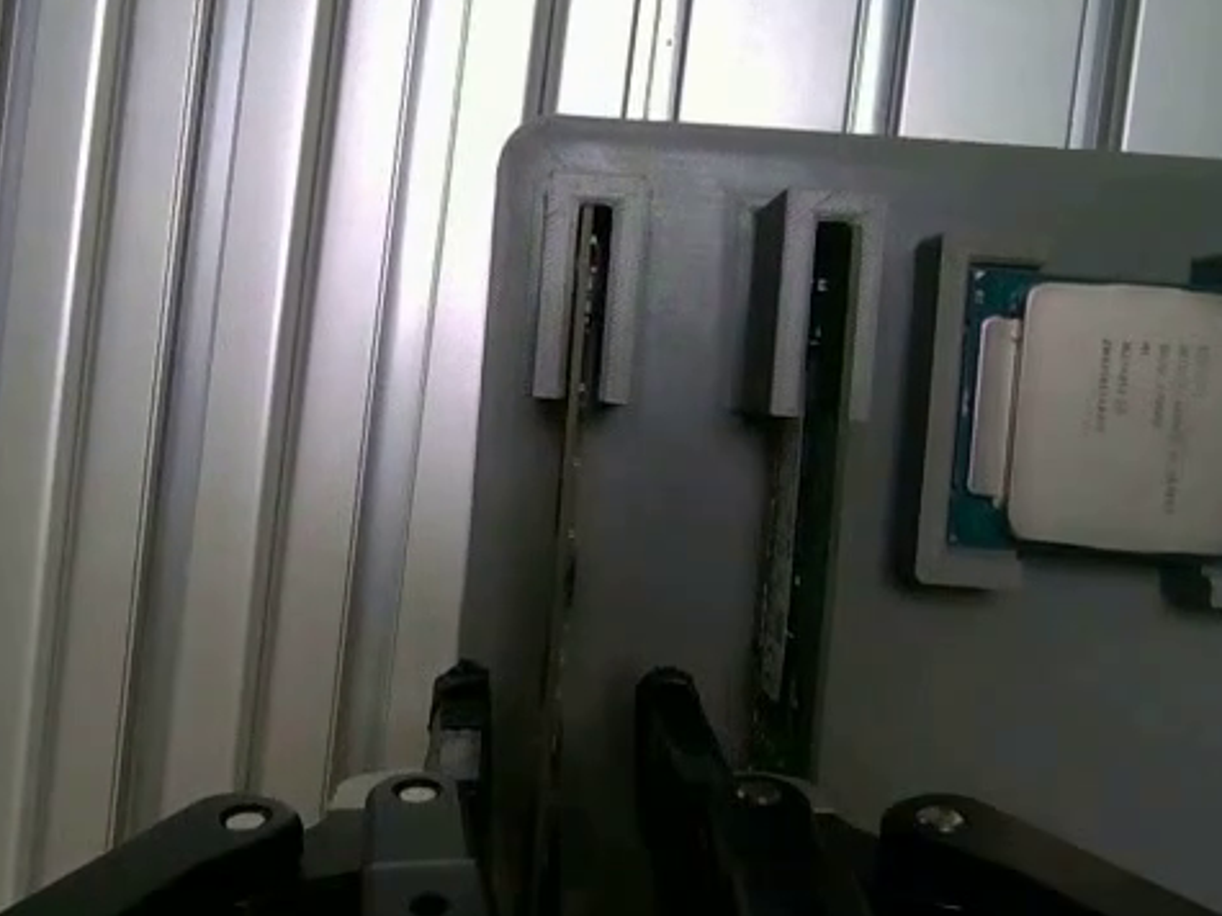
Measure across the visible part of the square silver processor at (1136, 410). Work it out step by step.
Physical span ≈ 4.2 cm
Edges: (1124, 549), (1147, 287)
Span in the image = √((1147 - 1124)² + (549 - 287)²) = 263 px
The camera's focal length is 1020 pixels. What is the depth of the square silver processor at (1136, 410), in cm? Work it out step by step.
Distance from the camera = focal length × physical span / span in the image = 1020 × 4.2 / 263 = 16.3 cm
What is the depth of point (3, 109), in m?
0.192
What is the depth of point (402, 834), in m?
0.097
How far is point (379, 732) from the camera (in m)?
0.189
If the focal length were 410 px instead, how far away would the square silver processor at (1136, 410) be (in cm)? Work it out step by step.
Distance from the camera = focal length × physical span / span in the image = 410 × 4.2 / 263 = 6.5 cm
